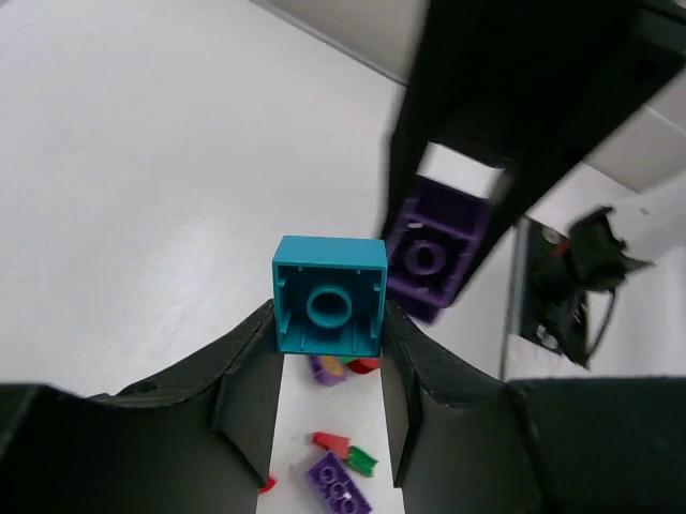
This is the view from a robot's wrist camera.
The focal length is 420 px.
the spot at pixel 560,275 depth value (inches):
21.3
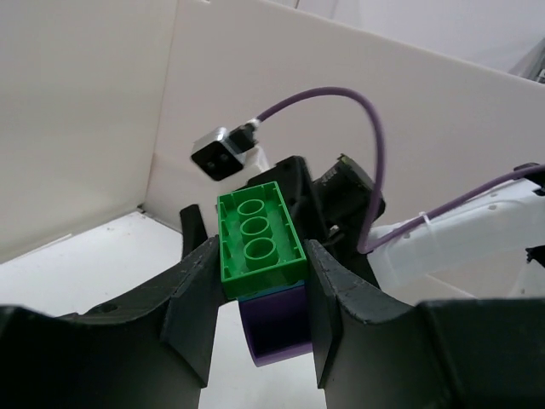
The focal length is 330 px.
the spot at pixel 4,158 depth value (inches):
20.7
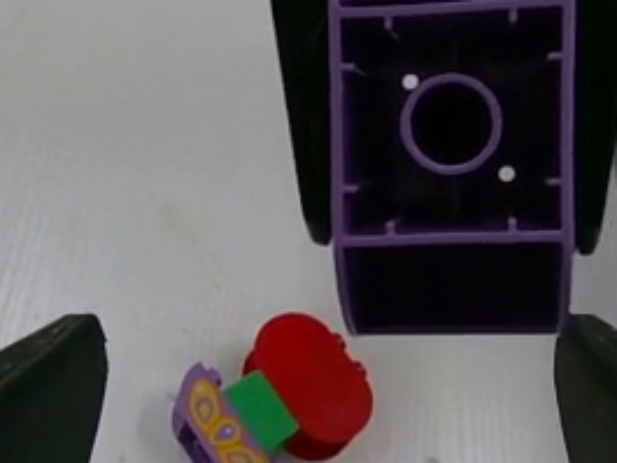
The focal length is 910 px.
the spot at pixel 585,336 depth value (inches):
5.0
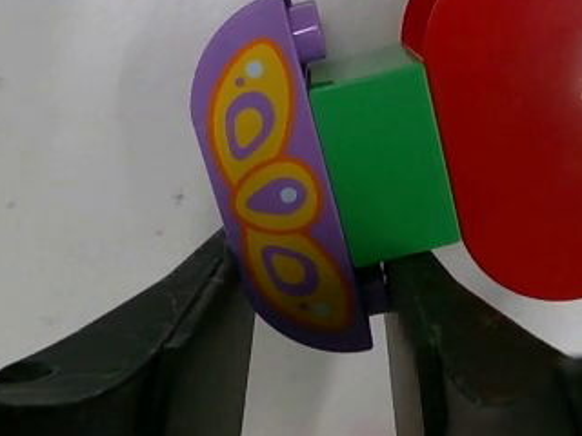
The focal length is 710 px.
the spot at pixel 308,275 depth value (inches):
4.6
